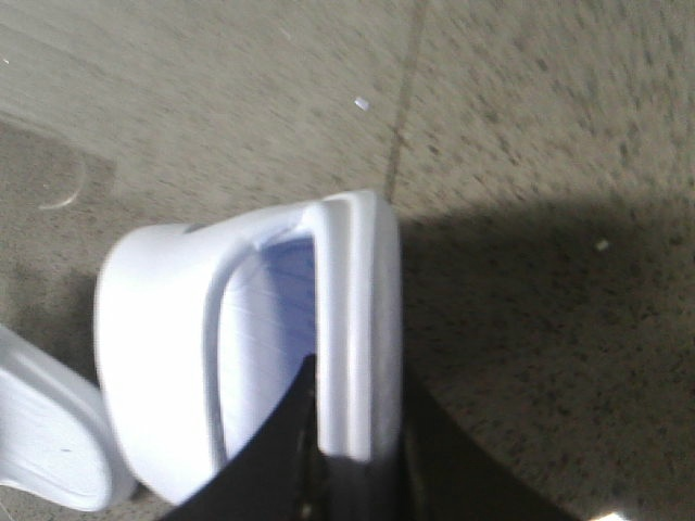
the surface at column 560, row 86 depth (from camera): 19.7 cm.
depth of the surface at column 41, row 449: 27.5 cm.
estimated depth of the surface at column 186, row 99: 37.5 cm.
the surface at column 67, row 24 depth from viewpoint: 57.4 cm.
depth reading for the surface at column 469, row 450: 7.6 cm.
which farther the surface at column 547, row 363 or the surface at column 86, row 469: The surface at column 86, row 469.
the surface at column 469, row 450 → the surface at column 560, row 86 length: 16.2 cm.
